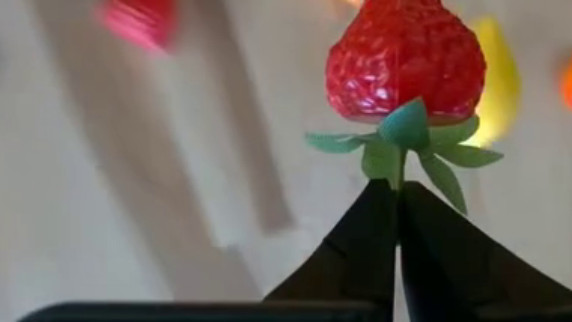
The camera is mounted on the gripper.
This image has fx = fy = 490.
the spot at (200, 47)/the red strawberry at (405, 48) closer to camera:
the red strawberry at (405, 48)
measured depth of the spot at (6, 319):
27.8 cm
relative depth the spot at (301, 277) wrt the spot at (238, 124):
-18.1 cm
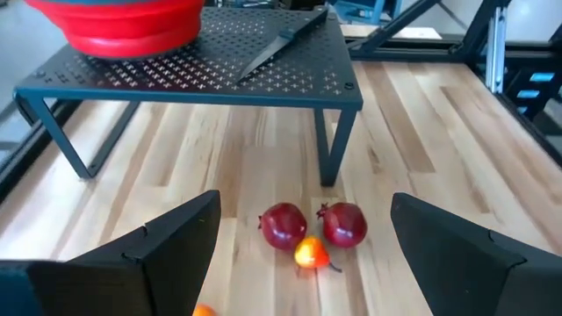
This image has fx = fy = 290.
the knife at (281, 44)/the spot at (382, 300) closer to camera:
the spot at (382, 300)
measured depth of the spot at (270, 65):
29.8 cm
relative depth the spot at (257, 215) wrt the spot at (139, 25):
7.7 cm
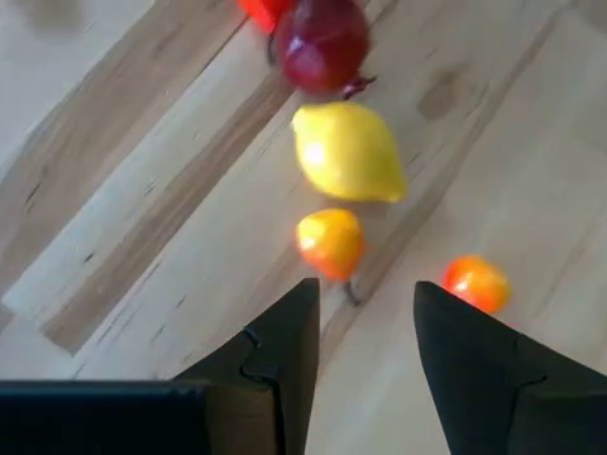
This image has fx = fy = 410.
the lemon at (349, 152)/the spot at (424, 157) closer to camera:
the lemon at (349, 152)
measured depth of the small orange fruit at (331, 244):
18.6 cm
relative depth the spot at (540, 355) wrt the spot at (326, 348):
-14.2 cm
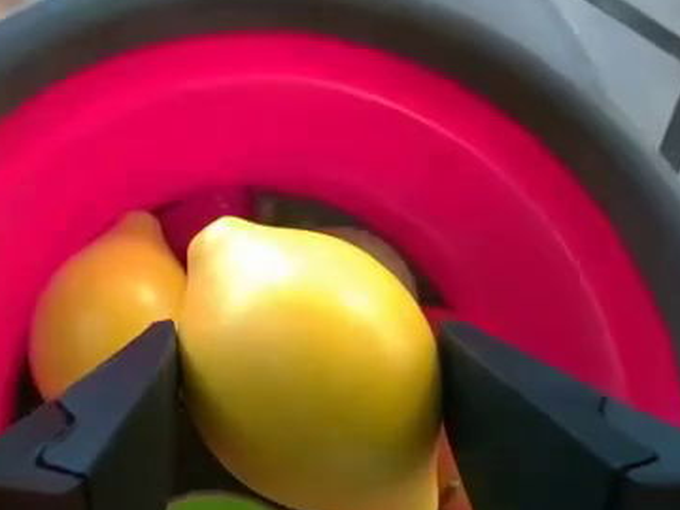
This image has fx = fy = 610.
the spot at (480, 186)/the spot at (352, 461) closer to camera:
the spot at (352, 461)
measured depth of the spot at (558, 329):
16.6 cm
